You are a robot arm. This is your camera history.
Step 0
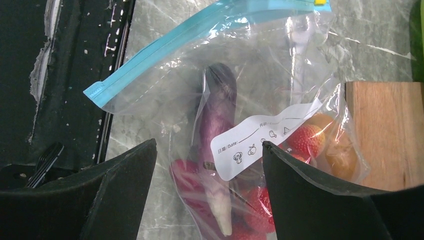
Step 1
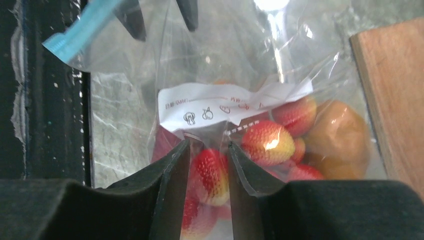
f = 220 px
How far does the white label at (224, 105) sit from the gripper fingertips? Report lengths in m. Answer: 0.036
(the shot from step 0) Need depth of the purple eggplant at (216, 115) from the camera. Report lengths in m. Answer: 0.216
